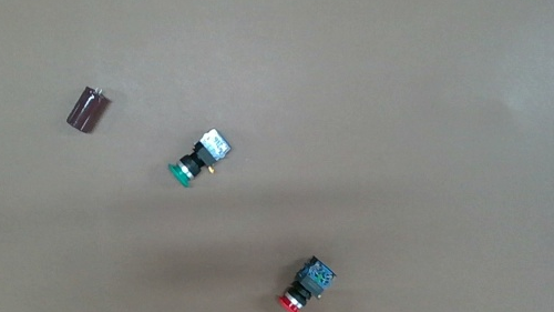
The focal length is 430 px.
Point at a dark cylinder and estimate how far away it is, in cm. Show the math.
Pixel: (86, 108)
Opposite edges: (76, 129), (100, 90)
Span in pixels = √((100 - 76)² + (129 - 90)²) = 46 px
Real span ≈ 5.6 cm
Depth = focal length × real span / span in pixels = 430 × 5.6 / 46 = 52.3 cm
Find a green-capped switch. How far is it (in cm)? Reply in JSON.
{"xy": [197, 157], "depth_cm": 53.6}
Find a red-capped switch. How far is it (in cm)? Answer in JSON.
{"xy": [306, 288], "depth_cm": 56.1}
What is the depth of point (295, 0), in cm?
53.6
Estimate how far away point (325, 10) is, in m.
0.54
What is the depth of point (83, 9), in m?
0.53
